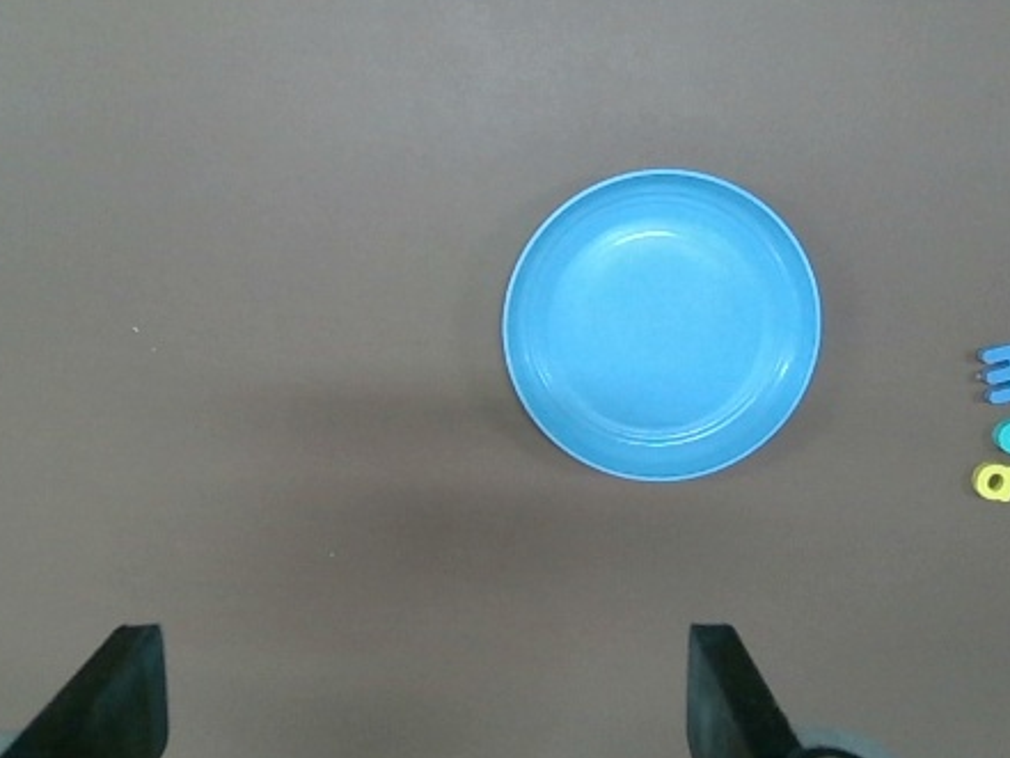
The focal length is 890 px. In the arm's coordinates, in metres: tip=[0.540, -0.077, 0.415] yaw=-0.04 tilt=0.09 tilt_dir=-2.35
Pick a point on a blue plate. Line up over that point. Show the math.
Blue plate: pixel (665, 326)
Going straight down, the gripper lands at: (506, 313)
Offset right in the picture ≈ 0.101 m
Offset up in the picture ≈ -0.012 m
Picture right, in the arm's axes = (cos(yaw), sin(yaw)) = (cos(-0.04), sin(-0.04)) = (0.999, -0.040)
Picture up, in the arm's axes = (-sin(yaw), cos(yaw)) = (0.040, 0.999)
Move = offset right × picture right + offset up × picture up = 0.101 × (0.999, -0.040) + (-0.012) × (0.040, 0.999) = (0.100, -0.016) m
Goal = tip + move = (0.540, -0.077) + (0.100, -0.016) = (0.640, -0.093) m
Length of the move = √(0.100² + (-0.016)²) = 0.101 m
Lined up before moving (within 0.02 m)? 0.101 ≥ 0.02, so no
